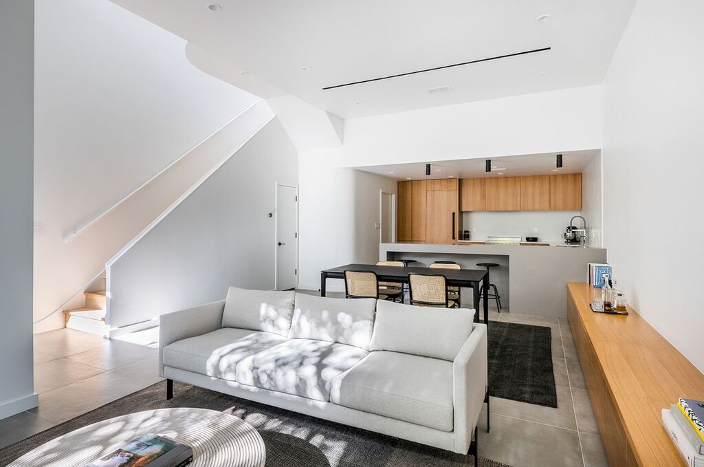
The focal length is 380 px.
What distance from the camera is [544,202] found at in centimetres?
782

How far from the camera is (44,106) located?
4.92m

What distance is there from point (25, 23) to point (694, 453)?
4612 mm

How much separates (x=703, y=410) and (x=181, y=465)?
203cm

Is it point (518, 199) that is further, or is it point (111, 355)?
point (518, 199)

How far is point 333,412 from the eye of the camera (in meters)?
2.38

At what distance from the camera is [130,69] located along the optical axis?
232 inches

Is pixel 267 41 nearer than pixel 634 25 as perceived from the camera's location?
No

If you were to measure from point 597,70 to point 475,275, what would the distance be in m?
3.05

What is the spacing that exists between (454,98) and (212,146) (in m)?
4.52

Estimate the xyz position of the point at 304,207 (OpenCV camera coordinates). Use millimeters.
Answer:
(-998, -554, 8133)

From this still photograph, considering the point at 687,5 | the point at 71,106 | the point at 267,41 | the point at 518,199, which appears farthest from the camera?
the point at 518,199

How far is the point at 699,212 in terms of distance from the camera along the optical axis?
6.67ft

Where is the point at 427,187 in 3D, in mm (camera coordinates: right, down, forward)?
(1783, -1091, 9086)

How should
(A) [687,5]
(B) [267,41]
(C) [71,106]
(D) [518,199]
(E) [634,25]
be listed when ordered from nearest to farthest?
(A) [687,5] → (E) [634,25] → (B) [267,41] → (C) [71,106] → (D) [518,199]

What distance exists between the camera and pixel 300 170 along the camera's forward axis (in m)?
8.18

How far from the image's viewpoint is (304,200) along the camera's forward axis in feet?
26.7

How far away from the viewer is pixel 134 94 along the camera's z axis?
5.99 m

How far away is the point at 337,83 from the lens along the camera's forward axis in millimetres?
5410

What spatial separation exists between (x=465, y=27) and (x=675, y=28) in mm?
1845

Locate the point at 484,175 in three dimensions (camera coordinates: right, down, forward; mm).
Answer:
(2808, -1240, 8141)

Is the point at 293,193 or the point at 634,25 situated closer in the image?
the point at 634,25

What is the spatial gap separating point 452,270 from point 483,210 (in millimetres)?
4033
